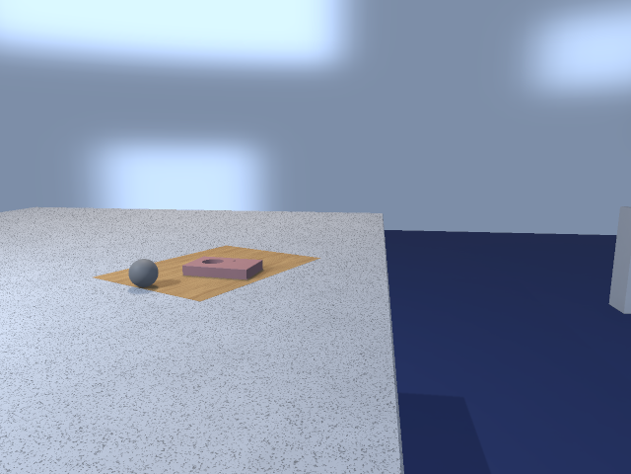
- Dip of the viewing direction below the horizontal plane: 10 degrees
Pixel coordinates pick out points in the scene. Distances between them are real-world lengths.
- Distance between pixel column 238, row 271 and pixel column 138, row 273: 13.4 centimeters
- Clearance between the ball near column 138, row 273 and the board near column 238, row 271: 5.2 centimeters
